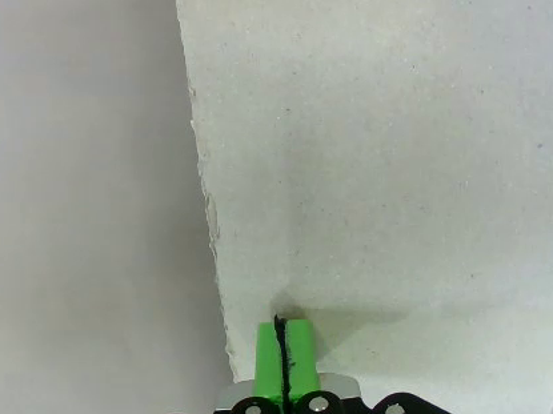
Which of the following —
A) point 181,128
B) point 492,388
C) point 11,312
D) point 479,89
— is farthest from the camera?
point 11,312

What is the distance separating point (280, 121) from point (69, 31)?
131 mm

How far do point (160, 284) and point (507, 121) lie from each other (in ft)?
0.61

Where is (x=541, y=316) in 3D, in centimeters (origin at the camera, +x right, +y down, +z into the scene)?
(8.5, 3.4, 13.6)

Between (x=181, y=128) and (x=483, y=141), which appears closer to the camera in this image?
(x=483, y=141)

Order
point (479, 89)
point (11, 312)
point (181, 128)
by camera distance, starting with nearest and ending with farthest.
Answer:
point (479, 89) → point (181, 128) → point (11, 312)

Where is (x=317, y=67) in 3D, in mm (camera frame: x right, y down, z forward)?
(12, -38, 129)

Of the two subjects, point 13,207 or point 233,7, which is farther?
point 13,207

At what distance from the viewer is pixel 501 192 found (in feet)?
0.42

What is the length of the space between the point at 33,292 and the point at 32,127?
0.10 metres

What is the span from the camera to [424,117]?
0.417ft

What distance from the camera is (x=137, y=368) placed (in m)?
0.26

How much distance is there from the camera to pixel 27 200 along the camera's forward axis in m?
0.23

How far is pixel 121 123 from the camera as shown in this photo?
0.711 ft

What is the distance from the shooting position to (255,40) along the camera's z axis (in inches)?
5.11

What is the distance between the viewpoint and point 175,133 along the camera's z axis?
21.8 centimetres

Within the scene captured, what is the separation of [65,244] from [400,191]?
0.18 m

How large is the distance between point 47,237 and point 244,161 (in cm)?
14.9

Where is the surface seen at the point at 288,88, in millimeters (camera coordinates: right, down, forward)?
(4, -33, 132)

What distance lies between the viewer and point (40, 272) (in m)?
0.24

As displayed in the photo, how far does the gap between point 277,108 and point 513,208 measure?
0.243ft

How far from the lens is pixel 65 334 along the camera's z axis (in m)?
0.26
